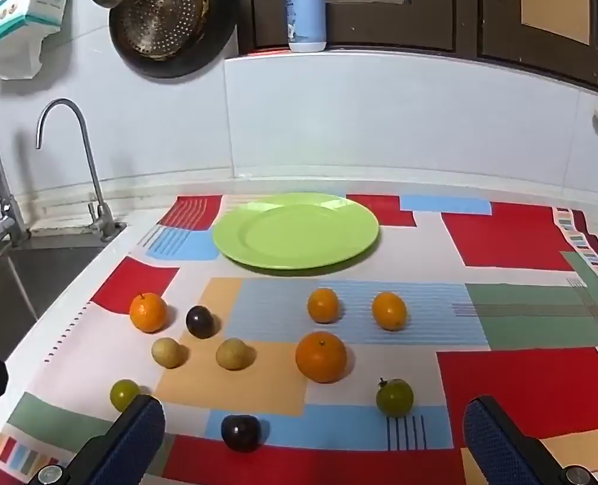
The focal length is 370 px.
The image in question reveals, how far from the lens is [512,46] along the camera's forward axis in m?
0.486

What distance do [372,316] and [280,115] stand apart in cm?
36.2

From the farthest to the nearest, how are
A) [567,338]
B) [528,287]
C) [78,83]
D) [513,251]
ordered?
[78,83] → [513,251] → [528,287] → [567,338]

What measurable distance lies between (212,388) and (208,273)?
0.583 feet

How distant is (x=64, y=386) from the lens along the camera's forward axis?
0.269m

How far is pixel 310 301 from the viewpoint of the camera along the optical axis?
1.101 feet

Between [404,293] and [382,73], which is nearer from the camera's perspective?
[404,293]

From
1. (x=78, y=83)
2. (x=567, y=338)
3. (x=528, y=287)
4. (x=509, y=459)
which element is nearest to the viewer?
(x=509, y=459)

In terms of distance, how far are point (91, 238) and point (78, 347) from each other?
0.327m

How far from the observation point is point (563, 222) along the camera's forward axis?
1.662 ft

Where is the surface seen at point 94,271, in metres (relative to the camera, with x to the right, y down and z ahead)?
(-0.287, 0.033, 0.455)

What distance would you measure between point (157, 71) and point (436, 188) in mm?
486

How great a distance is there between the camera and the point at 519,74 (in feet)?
1.499

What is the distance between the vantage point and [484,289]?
0.372 metres

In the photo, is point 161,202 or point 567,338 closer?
point 567,338

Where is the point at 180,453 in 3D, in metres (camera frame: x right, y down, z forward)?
(-0.087, 0.148, 0.218)

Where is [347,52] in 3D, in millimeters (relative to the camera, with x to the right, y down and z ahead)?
(69, -288, 494)

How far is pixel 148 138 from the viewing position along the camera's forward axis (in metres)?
0.591

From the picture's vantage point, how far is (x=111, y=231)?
578mm

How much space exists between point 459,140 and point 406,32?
20.3cm

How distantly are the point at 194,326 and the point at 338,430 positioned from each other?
0.532 ft

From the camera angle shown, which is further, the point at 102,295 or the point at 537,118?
the point at 537,118

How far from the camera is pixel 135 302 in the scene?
0.328 meters
